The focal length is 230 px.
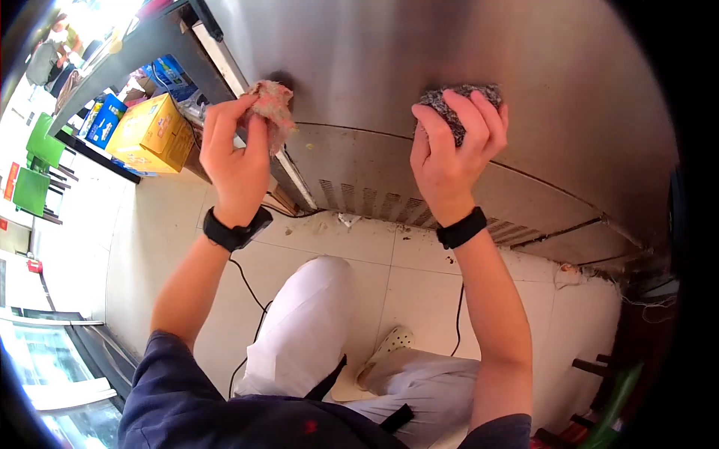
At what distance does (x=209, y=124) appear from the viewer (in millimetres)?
186

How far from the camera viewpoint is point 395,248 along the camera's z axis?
0.740 m

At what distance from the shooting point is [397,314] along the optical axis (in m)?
0.692

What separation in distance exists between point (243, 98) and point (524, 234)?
668mm

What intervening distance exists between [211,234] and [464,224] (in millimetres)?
301

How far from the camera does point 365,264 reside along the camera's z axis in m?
0.749

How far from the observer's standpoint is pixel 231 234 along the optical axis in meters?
0.246

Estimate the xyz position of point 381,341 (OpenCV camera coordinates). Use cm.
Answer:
(15.4, 38.9, 67.1)

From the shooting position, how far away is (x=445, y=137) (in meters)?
0.168

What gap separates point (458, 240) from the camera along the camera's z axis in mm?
248

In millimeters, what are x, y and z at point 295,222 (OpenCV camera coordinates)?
(-138, 1, 804)

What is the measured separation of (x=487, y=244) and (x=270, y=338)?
40.4 cm

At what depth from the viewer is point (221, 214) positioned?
0.245 metres

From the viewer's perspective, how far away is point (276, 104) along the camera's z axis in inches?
8.04

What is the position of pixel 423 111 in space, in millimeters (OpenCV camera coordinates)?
(79, -99, 176)
